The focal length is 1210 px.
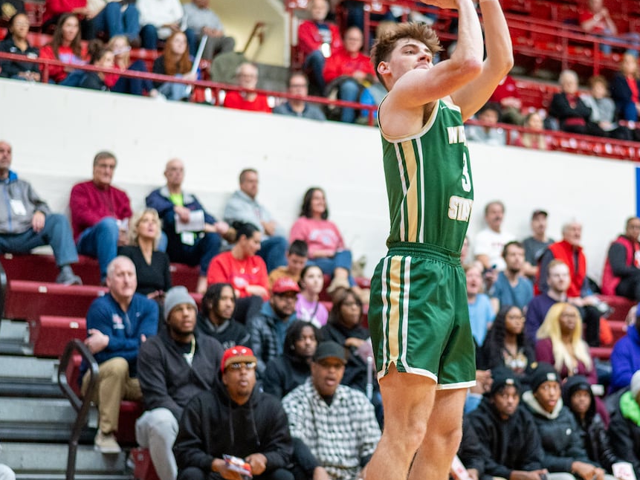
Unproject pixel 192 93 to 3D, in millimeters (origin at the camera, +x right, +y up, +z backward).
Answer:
(-1181, 1355, -11378)

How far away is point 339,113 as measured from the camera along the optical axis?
1182cm

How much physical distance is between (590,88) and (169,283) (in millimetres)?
7256

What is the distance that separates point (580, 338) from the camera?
31.5 feet

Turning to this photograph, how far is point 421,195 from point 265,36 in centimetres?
982

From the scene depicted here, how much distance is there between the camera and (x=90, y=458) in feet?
25.2

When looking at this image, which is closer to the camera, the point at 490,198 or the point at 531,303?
the point at 531,303

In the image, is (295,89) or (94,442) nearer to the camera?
(94,442)

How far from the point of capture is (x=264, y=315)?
8786 millimetres

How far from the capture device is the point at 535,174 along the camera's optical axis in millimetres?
12165

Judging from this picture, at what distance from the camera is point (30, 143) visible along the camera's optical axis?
10.4 m

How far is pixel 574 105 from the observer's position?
13116 millimetres

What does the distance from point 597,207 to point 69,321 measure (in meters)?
5.98

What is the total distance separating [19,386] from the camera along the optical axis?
27.0ft

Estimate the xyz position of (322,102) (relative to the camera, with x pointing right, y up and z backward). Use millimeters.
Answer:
(23, 1275, -11299)

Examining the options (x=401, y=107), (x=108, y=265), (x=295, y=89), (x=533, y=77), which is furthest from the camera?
(x=533, y=77)

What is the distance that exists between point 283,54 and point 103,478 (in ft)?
22.5

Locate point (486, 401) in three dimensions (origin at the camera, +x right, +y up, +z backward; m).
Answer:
(1.15, -1.12, -8.30)

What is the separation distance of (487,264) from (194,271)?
114 inches

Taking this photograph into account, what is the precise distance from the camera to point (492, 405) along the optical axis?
8.28 m

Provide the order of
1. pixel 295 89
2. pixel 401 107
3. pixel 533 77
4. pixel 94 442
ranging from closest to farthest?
pixel 401 107 → pixel 94 442 → pixel 295 89 → pixel 533 77

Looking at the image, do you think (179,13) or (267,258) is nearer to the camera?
(267,258)

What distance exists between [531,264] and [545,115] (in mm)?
3217
